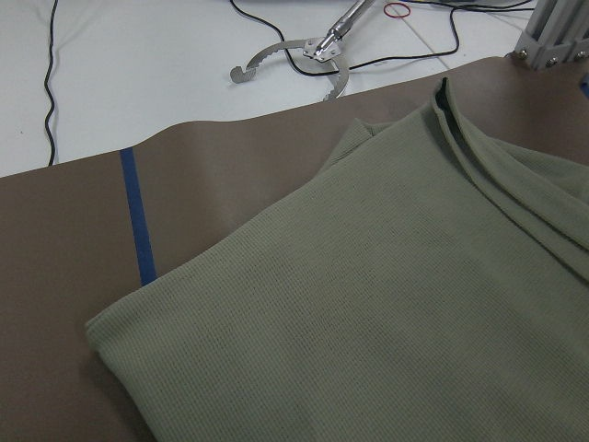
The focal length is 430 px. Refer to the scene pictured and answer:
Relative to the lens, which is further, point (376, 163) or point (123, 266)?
point (376, 163)

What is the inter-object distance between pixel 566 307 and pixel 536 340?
3.3 cm

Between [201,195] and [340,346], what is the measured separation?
0.148 metres

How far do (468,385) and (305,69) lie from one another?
456 mm

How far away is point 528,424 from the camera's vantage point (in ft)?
0.736

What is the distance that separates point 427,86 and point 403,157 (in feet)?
0.324

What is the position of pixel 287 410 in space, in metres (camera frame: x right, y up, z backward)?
(-0.004, -0.100, -0.230)

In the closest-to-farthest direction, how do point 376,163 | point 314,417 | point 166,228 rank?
point 314,417 → point 166,228 → point 376,163

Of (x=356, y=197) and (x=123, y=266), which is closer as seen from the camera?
(x=123, y=266)

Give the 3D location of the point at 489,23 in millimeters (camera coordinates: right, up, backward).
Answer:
(292, 301, -642)

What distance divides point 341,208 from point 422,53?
0.396 meters

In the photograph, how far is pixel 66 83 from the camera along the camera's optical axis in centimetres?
55.7

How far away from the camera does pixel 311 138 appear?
350mm

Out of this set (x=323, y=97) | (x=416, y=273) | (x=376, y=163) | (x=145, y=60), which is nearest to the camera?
(x=416, y=273)

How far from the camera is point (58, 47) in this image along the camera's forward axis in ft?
1.973

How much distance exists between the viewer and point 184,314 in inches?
10.21

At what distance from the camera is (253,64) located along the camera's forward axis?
55.6cm

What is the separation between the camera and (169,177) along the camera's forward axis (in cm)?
32.5

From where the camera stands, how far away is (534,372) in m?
0.239

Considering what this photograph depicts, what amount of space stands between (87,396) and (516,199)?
30.6cm

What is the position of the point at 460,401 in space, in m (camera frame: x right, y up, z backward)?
(0.090, -0.096, -0.232)

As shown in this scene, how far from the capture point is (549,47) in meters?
0.376

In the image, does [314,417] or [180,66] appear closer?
[314,417]
